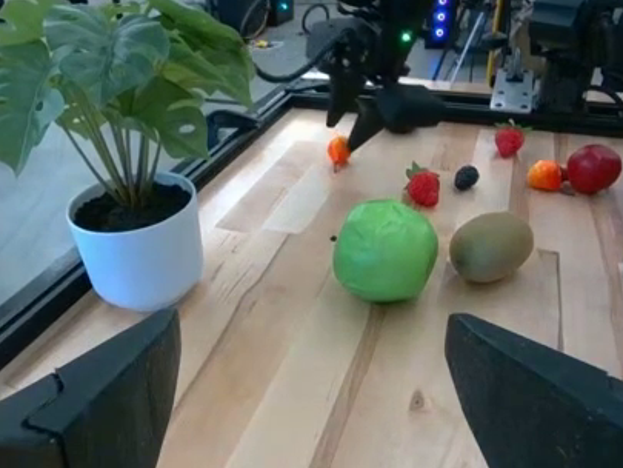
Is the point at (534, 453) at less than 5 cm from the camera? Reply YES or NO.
NO
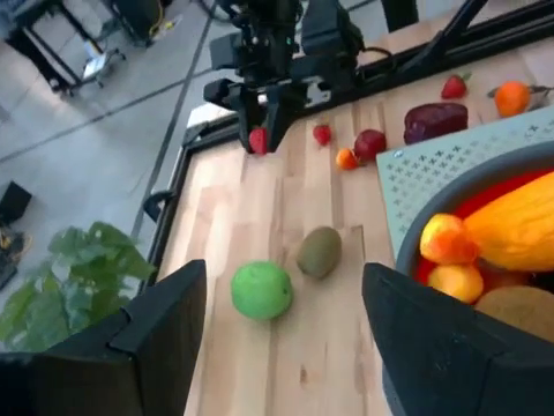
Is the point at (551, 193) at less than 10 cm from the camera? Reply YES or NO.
NO
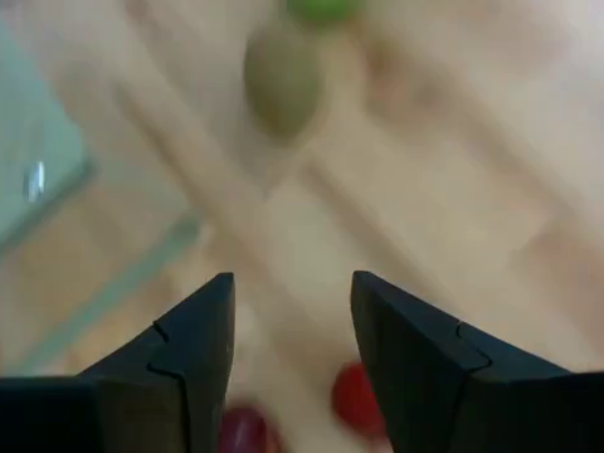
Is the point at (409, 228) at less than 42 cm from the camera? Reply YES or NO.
YES
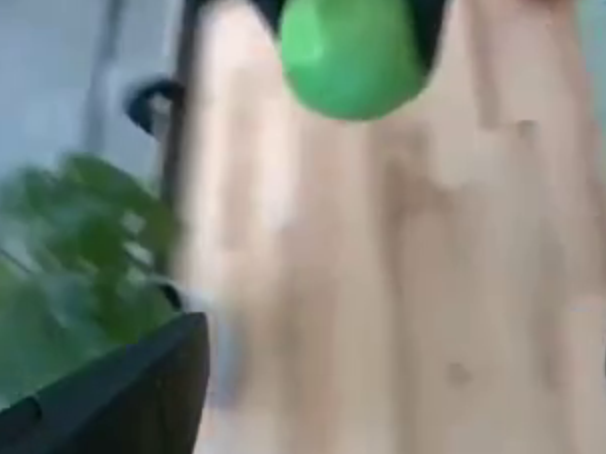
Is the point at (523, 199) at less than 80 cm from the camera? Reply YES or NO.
YES
